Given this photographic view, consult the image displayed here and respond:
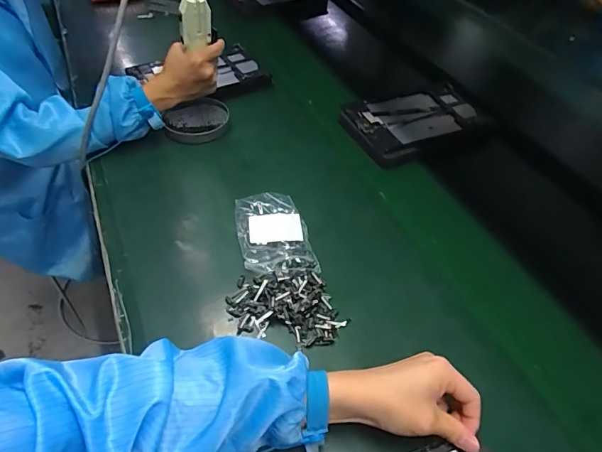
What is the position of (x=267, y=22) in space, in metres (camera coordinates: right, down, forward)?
(-0.086, -0.517, 1.107)

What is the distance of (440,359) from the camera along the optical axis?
0.396m

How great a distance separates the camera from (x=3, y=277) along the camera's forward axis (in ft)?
4.677

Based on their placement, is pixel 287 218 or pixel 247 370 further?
pixel 287 218

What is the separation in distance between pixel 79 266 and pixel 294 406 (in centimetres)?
76.9

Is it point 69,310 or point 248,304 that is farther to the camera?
point 69,310

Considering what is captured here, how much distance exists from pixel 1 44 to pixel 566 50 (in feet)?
4.505

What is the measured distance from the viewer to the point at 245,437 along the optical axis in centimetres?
36.1

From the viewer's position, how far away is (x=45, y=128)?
0.623 metres

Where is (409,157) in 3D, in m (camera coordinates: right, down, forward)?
(0.181, -0.114, 0.723)

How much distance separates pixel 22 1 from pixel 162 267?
1.779ft

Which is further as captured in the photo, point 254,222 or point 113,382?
point 254,222

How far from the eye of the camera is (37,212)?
2.764ft

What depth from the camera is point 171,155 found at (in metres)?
0.711

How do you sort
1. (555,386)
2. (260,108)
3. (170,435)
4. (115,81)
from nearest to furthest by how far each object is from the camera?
(170,435), (555,386), (115,81), (260,108)

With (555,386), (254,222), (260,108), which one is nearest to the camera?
(555,386)

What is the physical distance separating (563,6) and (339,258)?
3.639 feet

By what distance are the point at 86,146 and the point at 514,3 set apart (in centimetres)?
123.0

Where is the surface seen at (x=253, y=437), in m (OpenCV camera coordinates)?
(-0.039, 0.174, 0.358)

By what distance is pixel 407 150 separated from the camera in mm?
724

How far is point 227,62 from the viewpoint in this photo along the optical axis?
0.870 m

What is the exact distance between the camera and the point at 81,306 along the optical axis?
128.3 centimetres

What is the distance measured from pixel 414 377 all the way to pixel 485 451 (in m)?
0.098
